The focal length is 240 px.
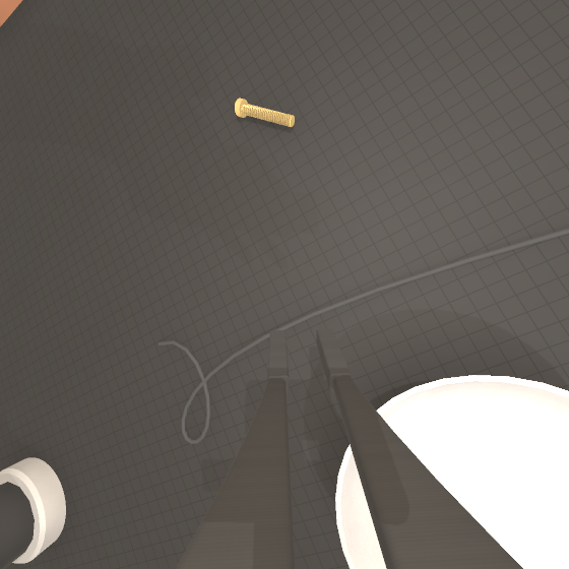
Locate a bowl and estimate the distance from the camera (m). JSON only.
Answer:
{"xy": [480, 463], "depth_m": 0.149}

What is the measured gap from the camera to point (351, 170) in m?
0.179

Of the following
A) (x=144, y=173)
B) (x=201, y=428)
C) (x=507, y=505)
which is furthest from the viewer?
(x=144, y=173)

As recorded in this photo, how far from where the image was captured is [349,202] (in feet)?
0.588

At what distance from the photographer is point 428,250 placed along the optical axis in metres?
0.164

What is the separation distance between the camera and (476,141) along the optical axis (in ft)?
0.518

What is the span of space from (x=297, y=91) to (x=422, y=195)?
0.414 ft

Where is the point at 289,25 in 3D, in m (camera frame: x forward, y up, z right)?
(0.196, 0.207, 0.004)

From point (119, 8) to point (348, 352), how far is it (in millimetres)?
397

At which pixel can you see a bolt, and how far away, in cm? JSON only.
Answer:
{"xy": [262, 113], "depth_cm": 19.0}

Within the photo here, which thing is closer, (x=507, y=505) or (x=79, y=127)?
(x=507, y=505)

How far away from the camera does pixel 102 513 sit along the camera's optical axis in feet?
0.773

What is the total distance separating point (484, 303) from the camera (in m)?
0.154

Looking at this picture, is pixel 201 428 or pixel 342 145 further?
pixel 201 428

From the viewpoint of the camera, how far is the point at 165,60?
22.9 cm

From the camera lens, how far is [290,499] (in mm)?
56

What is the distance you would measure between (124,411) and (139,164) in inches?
9.26

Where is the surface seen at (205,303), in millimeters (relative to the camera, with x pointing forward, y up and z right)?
(210, -16, -68)

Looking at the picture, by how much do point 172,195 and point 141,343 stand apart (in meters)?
0.140
